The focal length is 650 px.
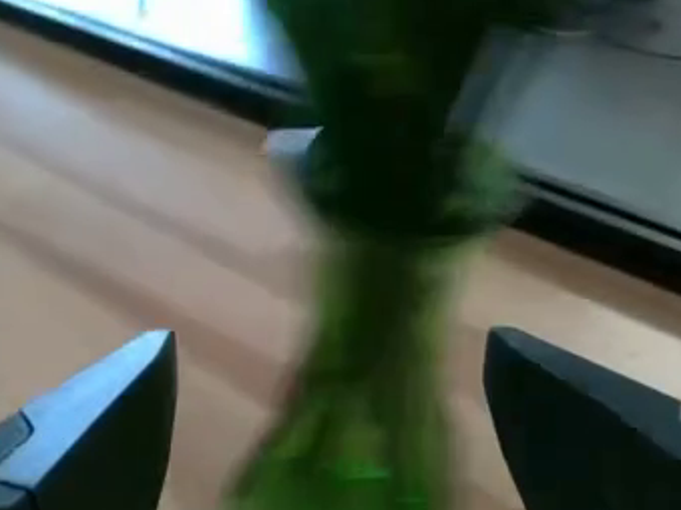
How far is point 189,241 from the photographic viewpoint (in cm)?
27.4

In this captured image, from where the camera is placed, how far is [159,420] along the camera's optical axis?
9.2 centimetres

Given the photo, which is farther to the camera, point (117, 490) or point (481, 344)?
point (481, 344)

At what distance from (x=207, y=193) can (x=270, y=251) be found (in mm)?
50

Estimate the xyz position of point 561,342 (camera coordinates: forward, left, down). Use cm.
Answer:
(25.2, -8.1, 3.2)

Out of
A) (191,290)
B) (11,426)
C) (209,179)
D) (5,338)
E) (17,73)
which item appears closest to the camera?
(11,426)

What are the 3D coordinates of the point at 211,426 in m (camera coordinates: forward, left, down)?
(0.209, 0.042, 0.055)

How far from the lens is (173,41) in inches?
15.45

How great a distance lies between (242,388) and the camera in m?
0.221

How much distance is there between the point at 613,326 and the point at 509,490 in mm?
90

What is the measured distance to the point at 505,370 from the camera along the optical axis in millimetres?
100

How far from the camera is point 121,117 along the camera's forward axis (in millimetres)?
347

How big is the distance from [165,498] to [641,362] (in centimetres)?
17.4

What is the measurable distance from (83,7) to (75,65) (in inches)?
2.23

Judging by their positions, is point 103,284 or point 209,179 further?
point 209,179

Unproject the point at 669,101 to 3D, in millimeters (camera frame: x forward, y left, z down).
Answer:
(2229, -1074, -507)

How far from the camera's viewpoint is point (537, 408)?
9.1 cm

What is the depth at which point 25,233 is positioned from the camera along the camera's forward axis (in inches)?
10.59

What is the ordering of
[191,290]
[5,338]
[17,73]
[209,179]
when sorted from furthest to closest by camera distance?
1. [17,73]
2. [209,179]
3. [191,290]
4. [5,338]

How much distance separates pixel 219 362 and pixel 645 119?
219.1 centimetres

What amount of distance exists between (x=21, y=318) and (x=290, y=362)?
0.102 metres

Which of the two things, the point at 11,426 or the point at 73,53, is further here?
the point at 73,53

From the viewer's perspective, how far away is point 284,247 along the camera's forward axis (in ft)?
0.910
